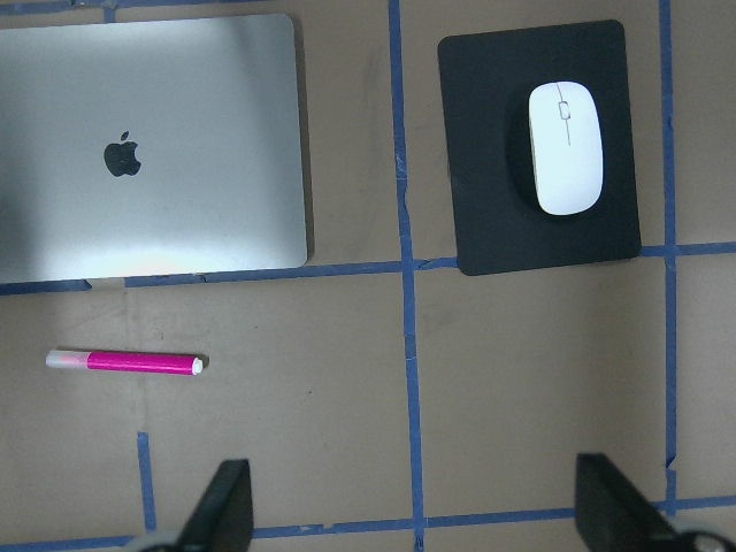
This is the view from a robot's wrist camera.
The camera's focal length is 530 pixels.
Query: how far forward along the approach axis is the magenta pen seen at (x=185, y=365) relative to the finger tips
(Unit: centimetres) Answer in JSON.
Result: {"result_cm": 29.5}
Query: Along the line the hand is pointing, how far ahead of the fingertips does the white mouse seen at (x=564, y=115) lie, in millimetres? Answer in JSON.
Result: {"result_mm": 298}
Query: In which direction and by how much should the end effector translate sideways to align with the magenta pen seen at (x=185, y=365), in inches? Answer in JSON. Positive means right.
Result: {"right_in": -6.8}
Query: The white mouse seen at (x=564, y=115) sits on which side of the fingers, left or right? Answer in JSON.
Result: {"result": "right"}
